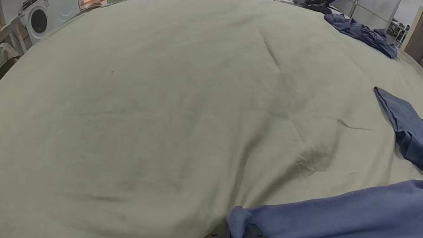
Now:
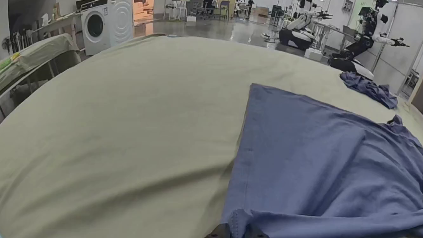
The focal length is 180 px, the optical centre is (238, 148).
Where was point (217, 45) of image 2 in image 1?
[156, 1]
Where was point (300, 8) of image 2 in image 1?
out of view
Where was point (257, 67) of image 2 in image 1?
[206, 14]
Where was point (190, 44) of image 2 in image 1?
[121, 8]
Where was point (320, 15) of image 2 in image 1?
out of view
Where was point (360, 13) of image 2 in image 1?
out of view
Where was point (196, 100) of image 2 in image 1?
[85, 93]
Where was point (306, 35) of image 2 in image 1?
out of view
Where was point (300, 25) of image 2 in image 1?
out of view
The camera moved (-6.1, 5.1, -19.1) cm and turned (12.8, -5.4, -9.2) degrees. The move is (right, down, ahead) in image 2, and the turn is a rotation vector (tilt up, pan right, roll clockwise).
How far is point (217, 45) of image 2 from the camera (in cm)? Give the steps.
Match in image 1: (156, 1)
Lens distortion: too large to triangulate
Depth ≈ 77.5 cm
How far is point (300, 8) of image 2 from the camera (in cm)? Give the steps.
Match in image 1: out of view, so can't triangulate
Depth ≈ 295.4 cm
